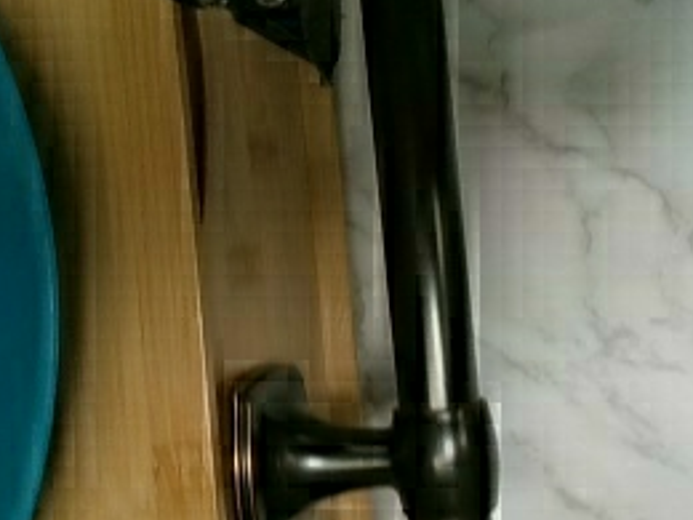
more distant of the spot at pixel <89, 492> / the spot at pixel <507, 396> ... The spot at pixel <507, 396>
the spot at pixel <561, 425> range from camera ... 288 millimetres
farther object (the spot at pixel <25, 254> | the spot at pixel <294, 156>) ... The spot at pixel <294, 156>
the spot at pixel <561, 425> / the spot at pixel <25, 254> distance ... 193 millimetres
